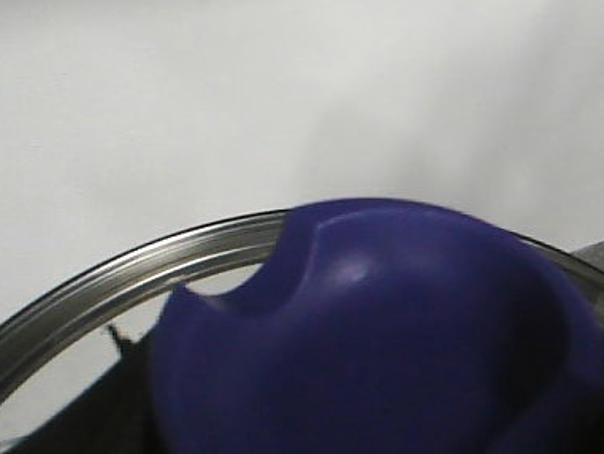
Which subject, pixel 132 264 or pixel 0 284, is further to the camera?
pixel 0 284

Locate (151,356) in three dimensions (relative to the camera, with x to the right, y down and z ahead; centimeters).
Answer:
(-1.8, 1.6, 10.2)

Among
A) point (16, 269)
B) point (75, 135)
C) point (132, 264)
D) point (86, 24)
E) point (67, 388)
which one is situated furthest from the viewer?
point (16, 269)

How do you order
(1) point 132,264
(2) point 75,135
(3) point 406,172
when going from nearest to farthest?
1. (1) point 132,264
2. (2) point 75,135
3. (3) point 406,172

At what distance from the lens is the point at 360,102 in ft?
1.327

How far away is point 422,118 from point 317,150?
0.207 ft

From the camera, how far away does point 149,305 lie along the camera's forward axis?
0.182 metres

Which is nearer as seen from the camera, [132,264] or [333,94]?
[132,264]

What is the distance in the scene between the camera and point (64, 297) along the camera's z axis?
177 millimetres

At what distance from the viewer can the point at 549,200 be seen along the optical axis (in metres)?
0.501

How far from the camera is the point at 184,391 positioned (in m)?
0.099

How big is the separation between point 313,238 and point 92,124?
0.862ft

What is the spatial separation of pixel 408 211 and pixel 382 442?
1.37 inches

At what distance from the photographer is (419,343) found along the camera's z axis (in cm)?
11.3

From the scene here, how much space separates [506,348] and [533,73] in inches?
14.09

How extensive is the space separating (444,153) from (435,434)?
1.162 feet

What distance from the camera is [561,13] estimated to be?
0.418 metres

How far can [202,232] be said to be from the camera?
184 millimetres

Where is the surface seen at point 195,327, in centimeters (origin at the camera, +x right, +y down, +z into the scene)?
(-1.4, 1.3, 10.6)

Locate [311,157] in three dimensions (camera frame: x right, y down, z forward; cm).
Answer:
(0.5, -3.6, 41.3)

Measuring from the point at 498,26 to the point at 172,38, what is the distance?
17.5cm

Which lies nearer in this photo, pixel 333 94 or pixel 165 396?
pixel 165 396

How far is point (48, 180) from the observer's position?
0.365m
